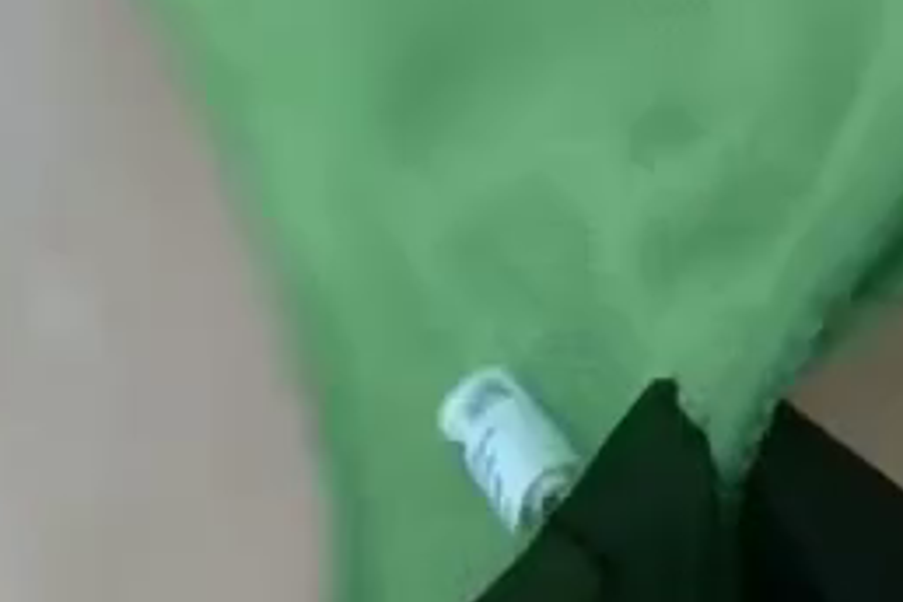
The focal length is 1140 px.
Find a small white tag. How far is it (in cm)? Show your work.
Location: (498, 446)
Opposite edges: (471, 472), (552, 417)
Apparent size = √((552 - 471)² + (472 - 417)²) = 98 px
Physical size ≈ 1.3 cm
Distance from the camera = focal length × physical size / apparent size = 1140 × 1.3 / 98 = 15.1 cm
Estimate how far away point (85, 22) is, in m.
0.218
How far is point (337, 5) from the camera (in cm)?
18.7
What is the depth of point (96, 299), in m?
0.203
